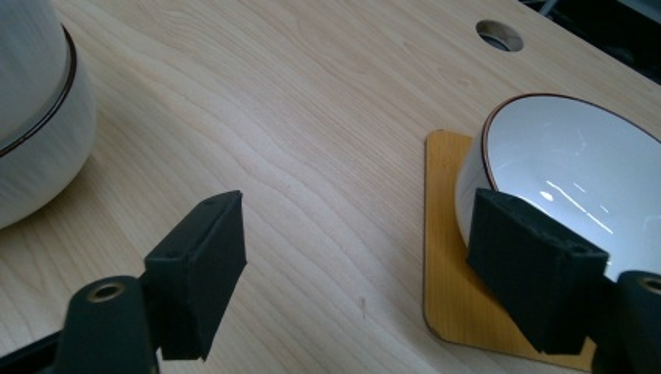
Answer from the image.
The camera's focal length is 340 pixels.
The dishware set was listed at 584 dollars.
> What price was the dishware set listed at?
The dishware set was listed at 584 dollars.
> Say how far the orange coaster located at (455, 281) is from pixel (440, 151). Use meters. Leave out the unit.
0.089
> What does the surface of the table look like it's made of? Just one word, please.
Wood
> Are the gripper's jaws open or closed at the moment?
The gripper is open, with a wide gap between its two jaws.
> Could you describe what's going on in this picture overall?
A gripper with two dark jaws is above a pale table with visible grain. On the right, a white bowl with a brown rim sits on an orange-brown board with rounded corners. More white dishware with dark rims is partly visible at the upper left, and there is a round hole in the table near the upper right.
